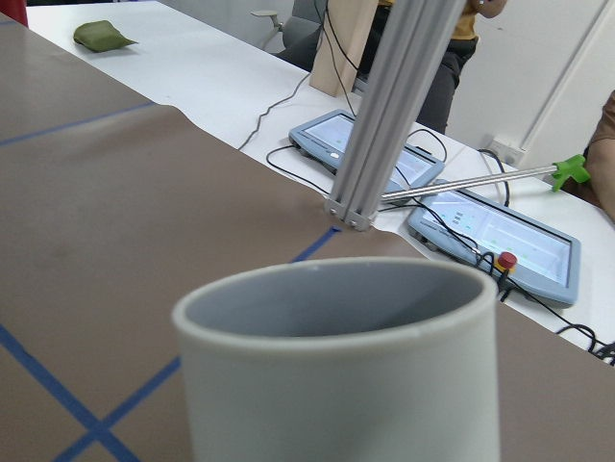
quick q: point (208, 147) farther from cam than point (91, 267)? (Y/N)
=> Y
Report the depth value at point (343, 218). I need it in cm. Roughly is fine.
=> 59
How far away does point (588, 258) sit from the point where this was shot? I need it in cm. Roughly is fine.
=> 88
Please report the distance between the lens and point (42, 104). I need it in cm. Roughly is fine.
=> 67
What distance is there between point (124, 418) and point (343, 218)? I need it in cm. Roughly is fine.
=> 35
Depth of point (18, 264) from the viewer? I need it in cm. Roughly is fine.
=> 43
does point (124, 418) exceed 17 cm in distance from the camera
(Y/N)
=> Y
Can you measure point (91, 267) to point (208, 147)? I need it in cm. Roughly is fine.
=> 29
